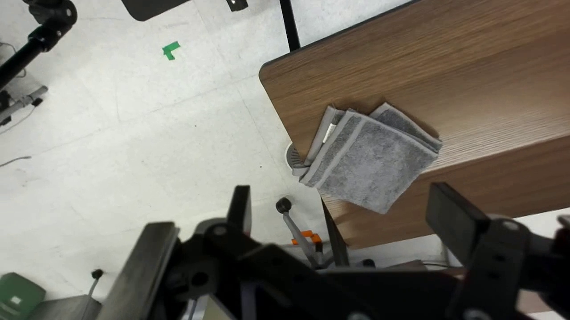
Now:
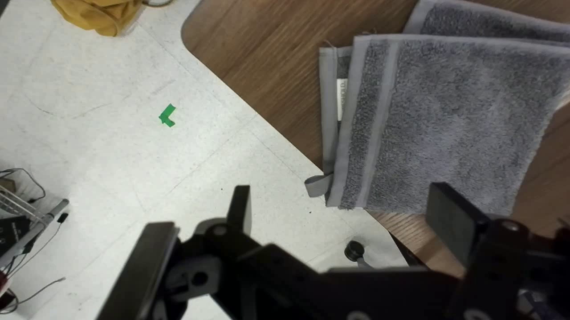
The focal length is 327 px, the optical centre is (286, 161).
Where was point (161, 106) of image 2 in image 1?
[168, 40]
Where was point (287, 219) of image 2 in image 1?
[241, 167]
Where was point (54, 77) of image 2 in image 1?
out of view
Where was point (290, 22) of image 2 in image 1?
[318, 90]
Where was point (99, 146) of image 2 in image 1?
[96, 52]
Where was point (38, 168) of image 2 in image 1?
hidden
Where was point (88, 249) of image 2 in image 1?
[51, 136]
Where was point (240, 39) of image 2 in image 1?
[290, 87]
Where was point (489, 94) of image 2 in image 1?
[396, 156]
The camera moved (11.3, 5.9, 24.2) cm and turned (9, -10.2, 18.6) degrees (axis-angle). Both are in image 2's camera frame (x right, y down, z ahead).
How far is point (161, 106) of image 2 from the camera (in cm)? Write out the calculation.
In image 1: (168, 40)
Lens distortion: small
Corrected for the turn = (168, 40) rotated by (-9, 10.2, -18.6) degrees = (211, 130)
Parallax in x = 211 − 161 = 50 px
Pixels from centre = 211 − 286 = -75 px
Depth = (focal length × move right − pixels from centre × move ahead) / parallax = (327 × 11.3 − (-75) × 24.2) / 50 = (3695.1 − (-1815)) / 50 = 5510.1 / 50 = 110.2 cm
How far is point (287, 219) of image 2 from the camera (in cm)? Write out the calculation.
In image 1: (241, 167)
Lens distortion: small
Corrected for the turn = (241, 167) rotated by (-9, 10.2, -18.6) degrees = (311, 223)
Parallax in x = 311 − 287 = 24 px
Pixels from centre = 311 − 286 = 25 px
Depth = (focal length × move right − pixels from centre × move ahead) / parallax = (327 × 11.3 − 25 × 24.2) / 24 = (3695.1 − 605) / 24 = 3090.1 / 24 = 128.8 cm
